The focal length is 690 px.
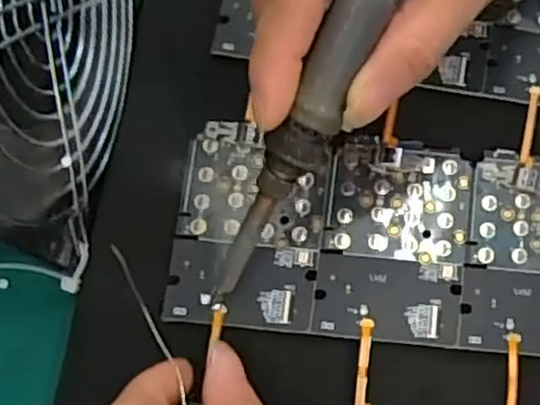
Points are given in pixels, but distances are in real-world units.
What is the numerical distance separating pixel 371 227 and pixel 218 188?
6.2 centimetres

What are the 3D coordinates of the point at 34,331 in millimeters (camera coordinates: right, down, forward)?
(-92, 53, 294)

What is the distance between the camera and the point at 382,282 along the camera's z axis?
26.1 centimetres

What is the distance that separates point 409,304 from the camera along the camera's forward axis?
257 millimetres

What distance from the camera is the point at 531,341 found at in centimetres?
24.6

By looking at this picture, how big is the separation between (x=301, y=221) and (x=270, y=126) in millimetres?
60

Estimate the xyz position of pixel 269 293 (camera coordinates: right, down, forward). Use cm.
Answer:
(0.0, 3.5, 26.6)

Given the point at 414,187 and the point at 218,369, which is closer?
the point at 218,369

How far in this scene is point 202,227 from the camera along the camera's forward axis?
27.7 centimetres

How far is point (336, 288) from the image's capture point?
262 millimetres

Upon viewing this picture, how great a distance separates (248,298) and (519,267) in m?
0.105

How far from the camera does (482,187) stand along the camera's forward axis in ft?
0.874

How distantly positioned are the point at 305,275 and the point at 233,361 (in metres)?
0.045

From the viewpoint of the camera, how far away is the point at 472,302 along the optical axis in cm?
25.4

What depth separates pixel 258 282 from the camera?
0.268 metres

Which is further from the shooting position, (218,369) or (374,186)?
(374,186)

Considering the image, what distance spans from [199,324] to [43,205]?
6.8cm

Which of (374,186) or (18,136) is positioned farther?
(374,186)

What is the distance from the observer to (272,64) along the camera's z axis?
21.5 cm

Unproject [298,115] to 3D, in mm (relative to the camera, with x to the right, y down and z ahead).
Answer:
(9, -26, 221)

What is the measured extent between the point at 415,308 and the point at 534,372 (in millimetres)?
51
